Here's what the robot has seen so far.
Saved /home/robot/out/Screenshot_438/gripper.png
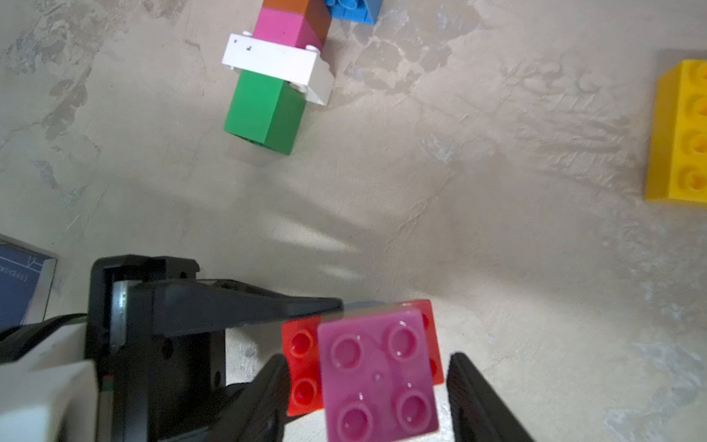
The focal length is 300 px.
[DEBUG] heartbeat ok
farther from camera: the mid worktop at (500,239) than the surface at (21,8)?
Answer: No
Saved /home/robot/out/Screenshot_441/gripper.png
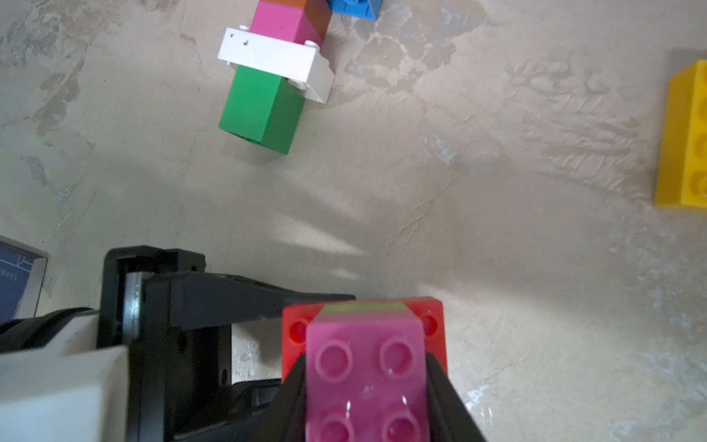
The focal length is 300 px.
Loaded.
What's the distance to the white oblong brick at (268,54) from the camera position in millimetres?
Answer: 179 mm
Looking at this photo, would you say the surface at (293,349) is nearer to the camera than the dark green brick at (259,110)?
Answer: Yes
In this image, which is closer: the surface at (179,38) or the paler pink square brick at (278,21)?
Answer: The paler pink square brick at (278,21)
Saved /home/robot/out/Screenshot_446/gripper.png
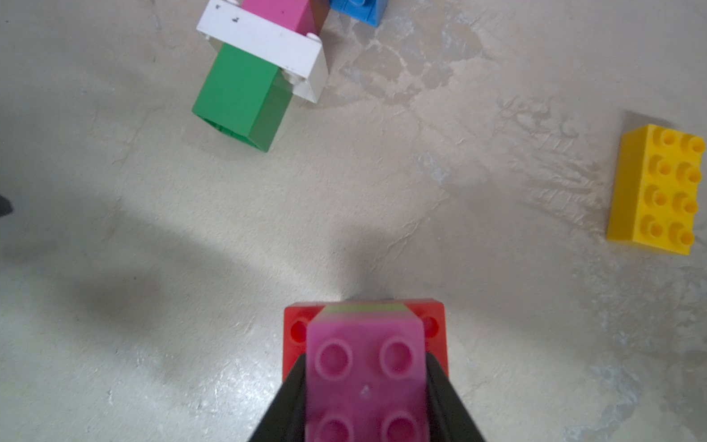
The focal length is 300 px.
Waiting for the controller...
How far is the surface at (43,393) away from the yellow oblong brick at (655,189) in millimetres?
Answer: 361 mm
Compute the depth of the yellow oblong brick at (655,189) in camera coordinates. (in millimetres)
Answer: 157 mm
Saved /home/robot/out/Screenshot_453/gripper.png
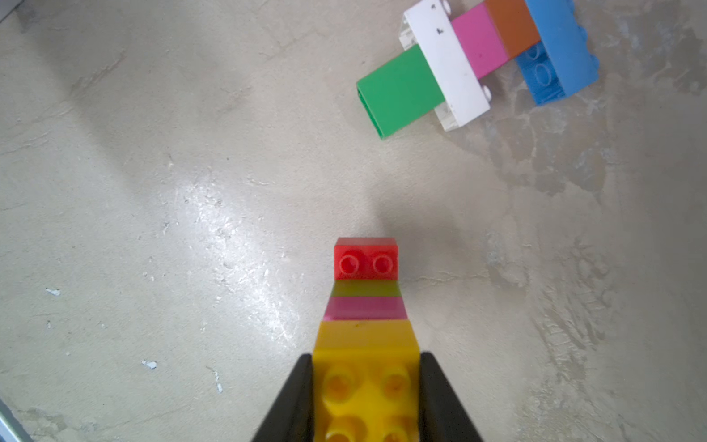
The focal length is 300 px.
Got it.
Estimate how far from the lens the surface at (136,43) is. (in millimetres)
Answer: 194 mm
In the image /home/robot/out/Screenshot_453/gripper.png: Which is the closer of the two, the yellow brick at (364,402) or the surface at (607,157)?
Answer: The yellow brick at (364,402)
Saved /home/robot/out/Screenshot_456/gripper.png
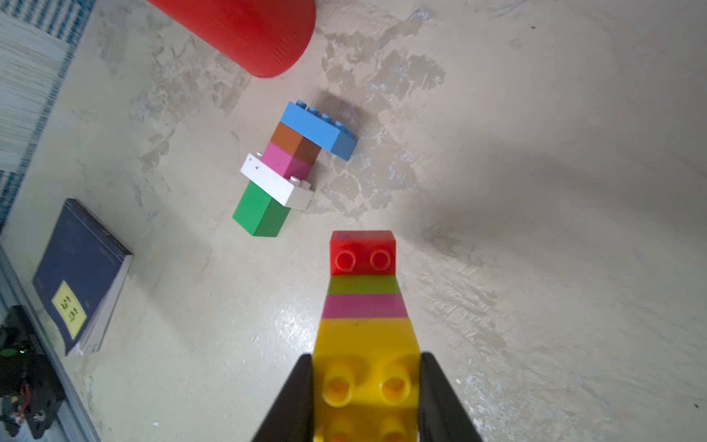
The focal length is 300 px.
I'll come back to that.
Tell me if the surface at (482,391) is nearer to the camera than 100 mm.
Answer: No
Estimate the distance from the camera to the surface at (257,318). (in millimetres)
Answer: 314 mm
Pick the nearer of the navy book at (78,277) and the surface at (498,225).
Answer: The surface at (498,225)
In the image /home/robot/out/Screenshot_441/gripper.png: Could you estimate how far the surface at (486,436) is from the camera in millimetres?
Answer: 172 mm
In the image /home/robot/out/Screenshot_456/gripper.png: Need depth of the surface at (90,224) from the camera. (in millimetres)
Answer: 447 mm
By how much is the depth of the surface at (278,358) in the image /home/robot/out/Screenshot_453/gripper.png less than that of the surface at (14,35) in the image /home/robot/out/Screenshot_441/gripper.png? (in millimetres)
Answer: 66 mm
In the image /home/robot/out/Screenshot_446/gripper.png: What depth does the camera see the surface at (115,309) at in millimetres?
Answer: 188 mm
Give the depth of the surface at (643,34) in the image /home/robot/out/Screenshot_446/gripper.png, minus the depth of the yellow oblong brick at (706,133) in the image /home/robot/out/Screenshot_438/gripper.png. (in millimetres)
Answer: 53 mm
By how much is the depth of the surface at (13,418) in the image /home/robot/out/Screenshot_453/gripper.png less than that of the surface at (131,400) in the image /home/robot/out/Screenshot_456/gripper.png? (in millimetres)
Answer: 139 mm
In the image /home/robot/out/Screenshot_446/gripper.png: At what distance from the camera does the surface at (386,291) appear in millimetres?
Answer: 184 mm
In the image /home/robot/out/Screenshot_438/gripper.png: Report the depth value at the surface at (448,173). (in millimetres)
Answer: 185 mm
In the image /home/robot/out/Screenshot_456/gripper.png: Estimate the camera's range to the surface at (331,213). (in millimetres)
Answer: 286 mm
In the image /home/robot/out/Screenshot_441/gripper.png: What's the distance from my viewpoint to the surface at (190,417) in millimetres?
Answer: 136 mm
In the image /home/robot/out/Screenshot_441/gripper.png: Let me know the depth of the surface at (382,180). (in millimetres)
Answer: 191 mm
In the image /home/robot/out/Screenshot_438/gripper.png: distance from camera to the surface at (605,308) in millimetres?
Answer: 161 mm
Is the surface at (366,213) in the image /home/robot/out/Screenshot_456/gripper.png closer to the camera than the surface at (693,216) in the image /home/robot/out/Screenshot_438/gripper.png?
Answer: No
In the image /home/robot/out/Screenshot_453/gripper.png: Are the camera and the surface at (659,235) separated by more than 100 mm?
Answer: Yes
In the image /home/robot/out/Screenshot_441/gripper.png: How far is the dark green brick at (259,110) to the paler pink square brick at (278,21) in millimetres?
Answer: 51 mm
